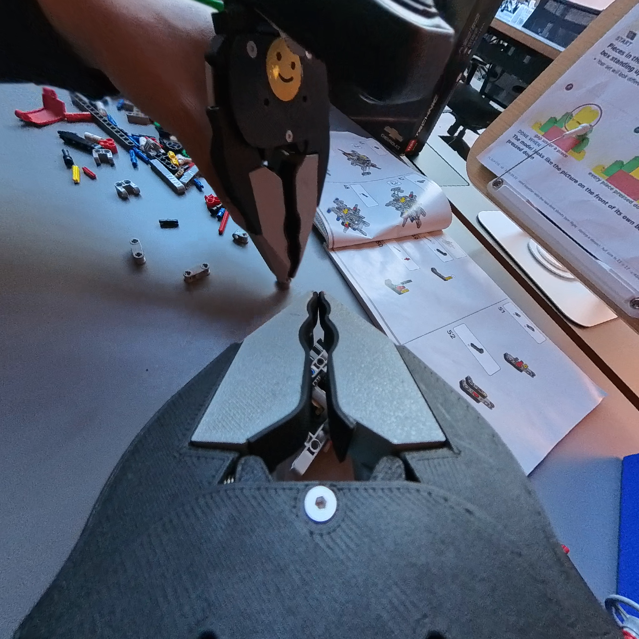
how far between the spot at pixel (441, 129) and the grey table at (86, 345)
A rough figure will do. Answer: ~3.04 metres
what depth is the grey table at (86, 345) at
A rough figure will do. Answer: ~0.18 metres
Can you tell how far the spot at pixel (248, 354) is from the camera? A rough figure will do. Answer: ~0.09 metres
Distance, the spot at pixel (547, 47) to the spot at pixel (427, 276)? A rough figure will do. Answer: ~1.70 metres
